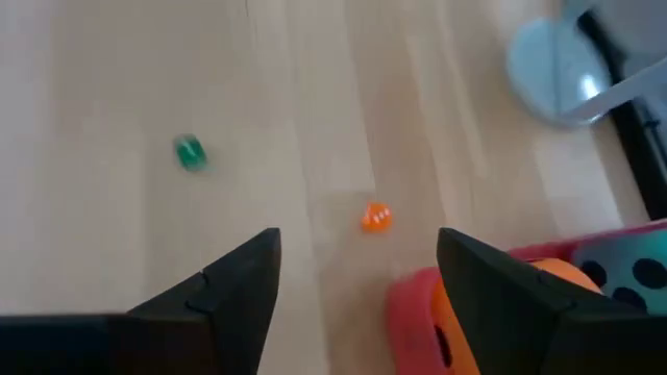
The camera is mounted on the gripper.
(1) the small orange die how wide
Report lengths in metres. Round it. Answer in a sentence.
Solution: It measures about 0.02 meters.
